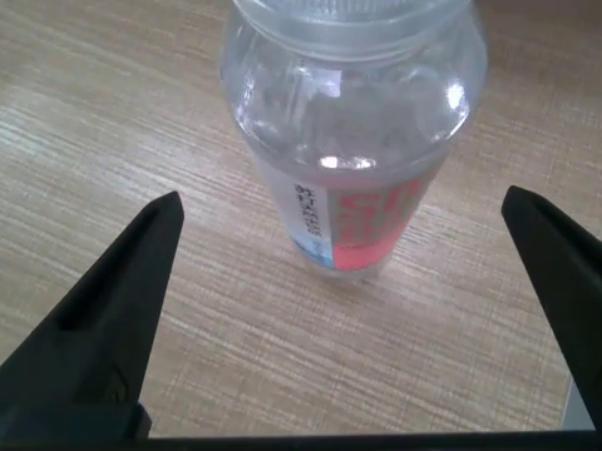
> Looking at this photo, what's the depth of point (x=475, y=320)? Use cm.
22 cm
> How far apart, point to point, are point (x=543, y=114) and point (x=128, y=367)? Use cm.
26 cm
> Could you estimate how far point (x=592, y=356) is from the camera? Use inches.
3 in
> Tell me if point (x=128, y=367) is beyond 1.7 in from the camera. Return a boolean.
True
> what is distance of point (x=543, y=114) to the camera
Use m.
0.24 m
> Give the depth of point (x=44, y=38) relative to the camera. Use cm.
29 cm
